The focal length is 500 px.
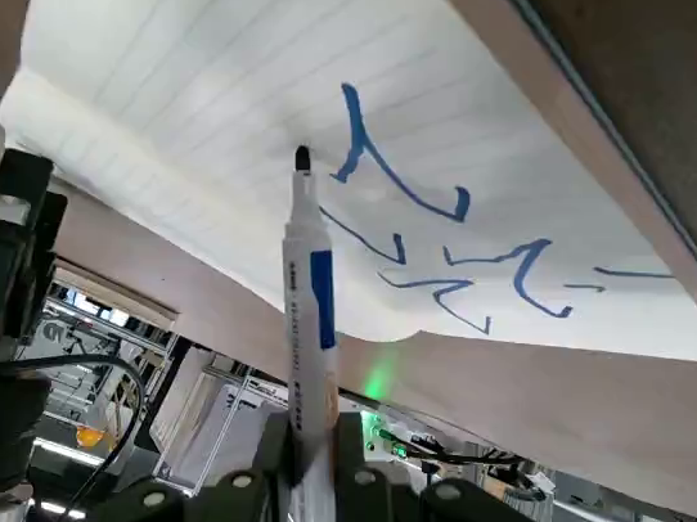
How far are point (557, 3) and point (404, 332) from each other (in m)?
0.209

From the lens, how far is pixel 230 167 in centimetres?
17.2

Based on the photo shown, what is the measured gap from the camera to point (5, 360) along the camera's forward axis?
0.836 feet

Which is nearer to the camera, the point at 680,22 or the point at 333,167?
the point at 680,22

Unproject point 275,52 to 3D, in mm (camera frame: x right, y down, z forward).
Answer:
(-16, -45, 107)

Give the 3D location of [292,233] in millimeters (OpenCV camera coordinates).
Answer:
(-14, -7, 129)

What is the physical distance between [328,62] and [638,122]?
62 millimetres

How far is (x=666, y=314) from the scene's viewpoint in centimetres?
15.2

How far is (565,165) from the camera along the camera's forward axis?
0.353ft

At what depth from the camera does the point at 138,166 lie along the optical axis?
20.3 cm

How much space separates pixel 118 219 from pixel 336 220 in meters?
0.255

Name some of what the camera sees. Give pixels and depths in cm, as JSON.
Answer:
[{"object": "marker", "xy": [304, 320], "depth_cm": 13.1}]

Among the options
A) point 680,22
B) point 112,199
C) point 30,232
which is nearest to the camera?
point 680,22

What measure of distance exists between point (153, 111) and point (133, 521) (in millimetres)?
115

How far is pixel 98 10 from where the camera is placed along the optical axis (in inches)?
4.62

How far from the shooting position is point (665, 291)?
14.0cm

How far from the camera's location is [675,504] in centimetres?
58.8

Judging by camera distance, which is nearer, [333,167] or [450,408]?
[333,167]
